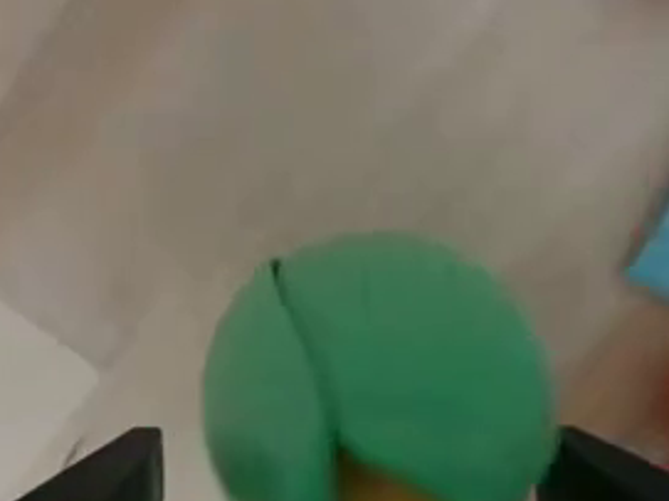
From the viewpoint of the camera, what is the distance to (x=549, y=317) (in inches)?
6.36

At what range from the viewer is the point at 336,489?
7.9 centimetres

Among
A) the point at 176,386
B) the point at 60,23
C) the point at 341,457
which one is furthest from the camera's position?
the point at 176,386

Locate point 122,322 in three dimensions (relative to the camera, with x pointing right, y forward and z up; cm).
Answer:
(-4.2, 15.4, -1.4)

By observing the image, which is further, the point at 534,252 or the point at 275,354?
the point at 534,252

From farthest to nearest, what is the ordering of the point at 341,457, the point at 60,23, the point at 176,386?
1. the point at 176,386
2. the point at 60,23
3. the point at 341,457

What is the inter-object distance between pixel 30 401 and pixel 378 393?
0.101m

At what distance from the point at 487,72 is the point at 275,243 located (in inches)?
1.94

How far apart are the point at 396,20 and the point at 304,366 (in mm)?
81

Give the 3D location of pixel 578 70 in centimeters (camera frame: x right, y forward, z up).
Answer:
(4.4, 15.1, 3.2)

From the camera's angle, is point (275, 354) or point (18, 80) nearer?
point (275, 354)

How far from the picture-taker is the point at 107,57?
0.141 metres

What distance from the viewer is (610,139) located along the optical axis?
0.155 meters

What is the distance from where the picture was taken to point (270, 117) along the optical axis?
0.480 feet

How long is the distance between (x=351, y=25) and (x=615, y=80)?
50mm

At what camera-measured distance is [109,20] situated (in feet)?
0.457

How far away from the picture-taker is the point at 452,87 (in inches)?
5.86

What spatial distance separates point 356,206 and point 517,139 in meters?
0.032

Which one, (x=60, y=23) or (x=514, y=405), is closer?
(x=514, y=405)

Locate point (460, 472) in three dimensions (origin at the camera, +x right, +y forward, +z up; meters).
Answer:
(0.013, 0.082, -0.023)

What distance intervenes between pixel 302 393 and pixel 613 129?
9.8cm

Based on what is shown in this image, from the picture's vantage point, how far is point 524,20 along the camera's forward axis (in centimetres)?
14.8

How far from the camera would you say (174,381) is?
0.521 feet
